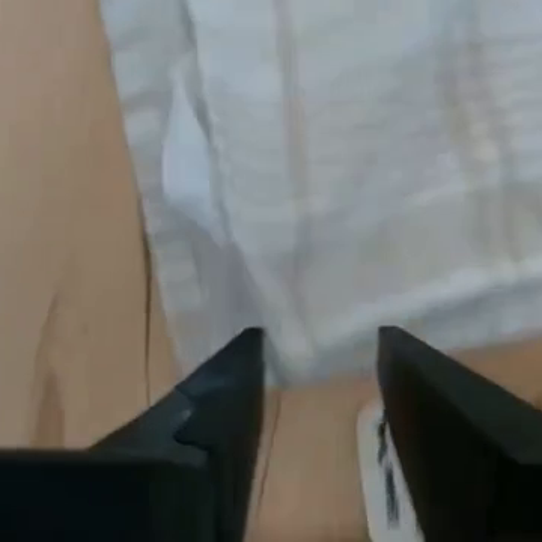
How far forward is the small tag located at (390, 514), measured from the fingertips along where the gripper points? Something like 23 millimetres.
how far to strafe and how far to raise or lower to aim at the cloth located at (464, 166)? Jog 50 millimetres right and 32 millimetres up.
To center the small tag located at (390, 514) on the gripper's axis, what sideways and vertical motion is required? 25 millimetres right and 72 millimetres down, then it's aligned.
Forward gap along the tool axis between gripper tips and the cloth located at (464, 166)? About 67 millimetres along the axis.
